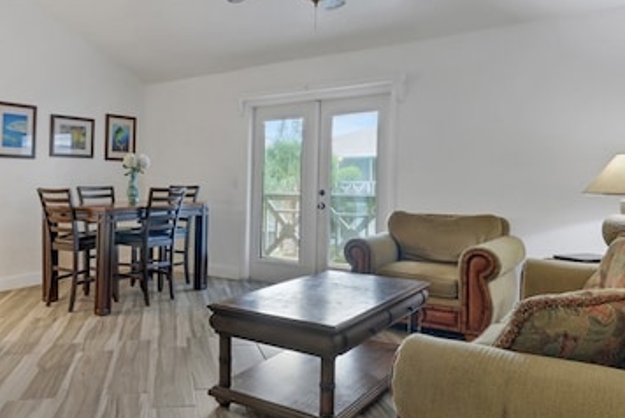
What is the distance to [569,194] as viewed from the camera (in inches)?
163

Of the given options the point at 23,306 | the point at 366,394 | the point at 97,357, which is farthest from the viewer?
the point at 23,306

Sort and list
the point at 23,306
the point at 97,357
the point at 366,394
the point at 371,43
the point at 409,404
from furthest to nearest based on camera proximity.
the point at 371,43, the point at 23,306, the point at 97,357, the point at 366,394, the point at 409,404

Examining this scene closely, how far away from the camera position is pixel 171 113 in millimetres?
6046

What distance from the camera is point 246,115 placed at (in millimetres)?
5600

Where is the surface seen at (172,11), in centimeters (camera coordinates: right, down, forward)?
(-131, -183, 463)

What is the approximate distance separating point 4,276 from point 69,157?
56.5 inches

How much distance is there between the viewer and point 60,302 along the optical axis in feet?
14.0

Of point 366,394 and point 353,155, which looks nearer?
point 366,394

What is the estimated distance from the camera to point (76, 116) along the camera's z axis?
17.5ft

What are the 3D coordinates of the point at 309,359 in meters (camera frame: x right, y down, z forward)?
(-0.03, 0.85, 2.93)

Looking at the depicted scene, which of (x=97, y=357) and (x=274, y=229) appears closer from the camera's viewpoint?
(x=97, y=357)

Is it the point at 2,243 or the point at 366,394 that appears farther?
the point at 2,243

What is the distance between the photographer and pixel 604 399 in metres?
1.20

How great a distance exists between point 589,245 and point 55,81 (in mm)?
5070

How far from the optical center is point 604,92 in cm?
402

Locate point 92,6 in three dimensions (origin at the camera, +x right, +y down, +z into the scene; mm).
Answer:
(-2163, -1983, 4751)

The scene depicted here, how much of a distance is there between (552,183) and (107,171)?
4478 mm

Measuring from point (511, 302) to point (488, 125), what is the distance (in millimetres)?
1413

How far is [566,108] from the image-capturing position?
163 inches

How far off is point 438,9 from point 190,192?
9.47 ft

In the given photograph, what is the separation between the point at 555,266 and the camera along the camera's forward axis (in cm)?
315

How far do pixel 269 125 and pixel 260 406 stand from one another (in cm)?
376
